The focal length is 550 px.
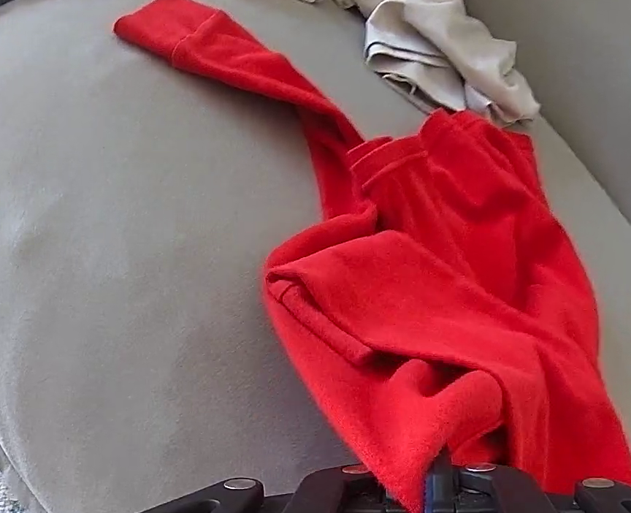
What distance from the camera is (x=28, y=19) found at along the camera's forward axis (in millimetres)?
284

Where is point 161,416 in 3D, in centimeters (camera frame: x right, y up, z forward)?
(-6.1, -5.9, 19.6)

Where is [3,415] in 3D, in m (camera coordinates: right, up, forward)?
(-0.130, -0.058, 0.188)

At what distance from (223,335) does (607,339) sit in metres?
0.33

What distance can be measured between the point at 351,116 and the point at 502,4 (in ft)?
1.22

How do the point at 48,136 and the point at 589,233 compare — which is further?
the point at 589,233

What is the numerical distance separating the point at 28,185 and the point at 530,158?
1.289 ft

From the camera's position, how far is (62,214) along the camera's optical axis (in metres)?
0.22

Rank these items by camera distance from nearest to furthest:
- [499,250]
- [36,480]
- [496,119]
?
[36,480] → [499,250] → [496,119]

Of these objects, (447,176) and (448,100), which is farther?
(448,100)

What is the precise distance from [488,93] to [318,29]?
0.16 metres

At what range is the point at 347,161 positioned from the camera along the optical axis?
1.062ft

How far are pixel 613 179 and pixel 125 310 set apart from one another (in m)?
0.57

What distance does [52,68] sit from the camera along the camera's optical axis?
0.867 ft

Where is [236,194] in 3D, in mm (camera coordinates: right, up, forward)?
(-41, 32, 278)

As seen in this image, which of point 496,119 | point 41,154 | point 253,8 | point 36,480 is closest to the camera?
point 36,480

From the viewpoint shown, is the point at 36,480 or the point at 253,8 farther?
the point at 253,8

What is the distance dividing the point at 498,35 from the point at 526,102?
0.19m

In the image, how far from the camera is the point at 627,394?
1.221 ft

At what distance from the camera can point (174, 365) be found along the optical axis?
0.21 metres

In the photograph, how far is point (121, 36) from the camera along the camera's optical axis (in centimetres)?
29.7

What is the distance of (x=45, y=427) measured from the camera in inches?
7.33

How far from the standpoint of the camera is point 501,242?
0.36 metres
